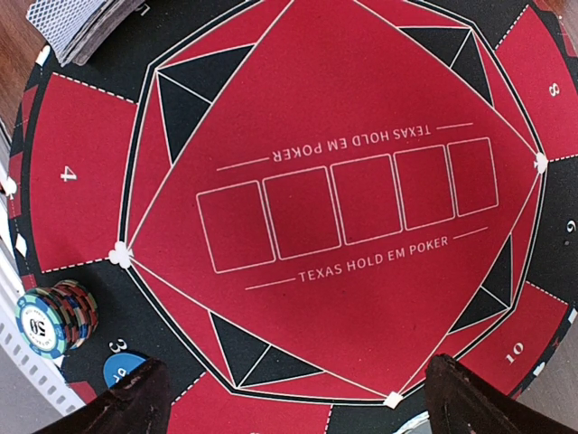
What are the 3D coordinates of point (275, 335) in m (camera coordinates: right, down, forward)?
(-0.011, 0.072, 0.173)

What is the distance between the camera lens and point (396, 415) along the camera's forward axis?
0.19 meters

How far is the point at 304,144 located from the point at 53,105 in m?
0.17

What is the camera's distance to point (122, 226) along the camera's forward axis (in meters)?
0.16

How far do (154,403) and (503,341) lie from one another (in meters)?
0.24

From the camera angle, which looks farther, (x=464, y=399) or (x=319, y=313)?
(x=319, y=313)

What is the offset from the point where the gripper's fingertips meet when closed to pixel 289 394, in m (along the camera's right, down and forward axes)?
(-0.004, 0.064, 0.086)

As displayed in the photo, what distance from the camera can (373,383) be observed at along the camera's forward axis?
181 millimetres

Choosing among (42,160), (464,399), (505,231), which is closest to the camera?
(464,399)

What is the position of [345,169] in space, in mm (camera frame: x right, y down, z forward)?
(28, -24, 164)

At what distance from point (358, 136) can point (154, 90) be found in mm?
118

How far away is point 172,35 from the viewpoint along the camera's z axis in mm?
150

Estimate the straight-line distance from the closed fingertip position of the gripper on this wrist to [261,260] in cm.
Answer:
8.3

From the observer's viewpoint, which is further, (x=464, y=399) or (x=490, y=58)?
(x=490, y=58)

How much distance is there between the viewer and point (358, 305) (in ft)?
0.57

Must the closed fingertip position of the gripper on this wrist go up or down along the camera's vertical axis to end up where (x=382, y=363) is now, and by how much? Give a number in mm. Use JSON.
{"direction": "down", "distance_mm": 43}

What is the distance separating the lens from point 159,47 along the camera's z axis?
0.492 ft

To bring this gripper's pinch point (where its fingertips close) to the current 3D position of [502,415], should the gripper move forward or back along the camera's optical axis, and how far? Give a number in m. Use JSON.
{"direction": "back", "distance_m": 0.041}

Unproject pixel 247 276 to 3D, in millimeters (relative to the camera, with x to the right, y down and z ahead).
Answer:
(-25, 35, 168)

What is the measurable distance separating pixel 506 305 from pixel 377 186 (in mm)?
138

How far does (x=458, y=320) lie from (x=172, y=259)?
0.19 meters

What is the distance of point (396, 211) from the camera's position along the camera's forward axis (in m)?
0.17

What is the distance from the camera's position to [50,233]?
0.516ft

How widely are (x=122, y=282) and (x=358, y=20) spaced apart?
212 millimetres

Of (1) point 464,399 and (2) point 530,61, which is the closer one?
(1) point 464,399

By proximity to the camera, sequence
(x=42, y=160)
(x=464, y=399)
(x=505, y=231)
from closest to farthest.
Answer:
(x=464, y=399) → (x=42, y=160) → (x=505, y=231)

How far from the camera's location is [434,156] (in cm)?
16.6
